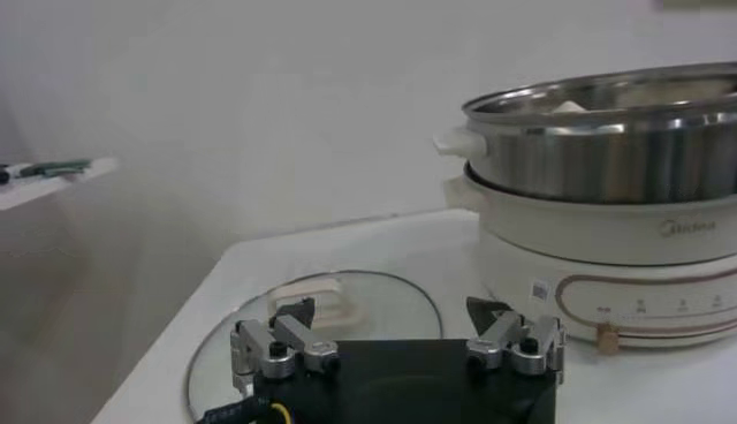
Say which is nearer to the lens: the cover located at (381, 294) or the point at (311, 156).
The cover located at (381, 294)

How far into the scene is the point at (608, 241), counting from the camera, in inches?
Approx. 12.0in

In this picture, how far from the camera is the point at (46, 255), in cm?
Approx. 76.0cm

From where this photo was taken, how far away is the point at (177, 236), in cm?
Approx. 75.0cm

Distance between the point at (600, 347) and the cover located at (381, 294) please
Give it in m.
Approx. 0.246m

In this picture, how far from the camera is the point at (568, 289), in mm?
Approx. 339mm

